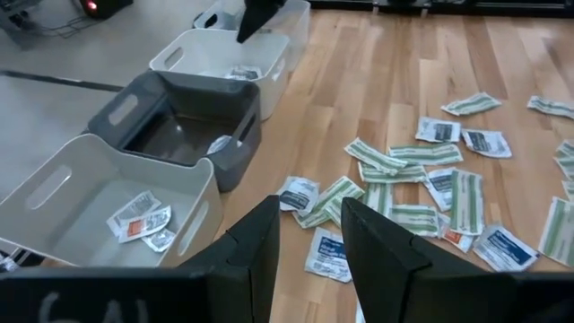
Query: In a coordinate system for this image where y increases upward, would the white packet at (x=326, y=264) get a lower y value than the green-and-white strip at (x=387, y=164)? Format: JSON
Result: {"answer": "yes"}
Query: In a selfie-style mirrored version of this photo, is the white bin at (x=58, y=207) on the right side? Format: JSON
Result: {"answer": "yes"}
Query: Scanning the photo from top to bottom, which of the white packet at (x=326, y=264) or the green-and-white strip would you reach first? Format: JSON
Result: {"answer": "the green-and-white strip"}
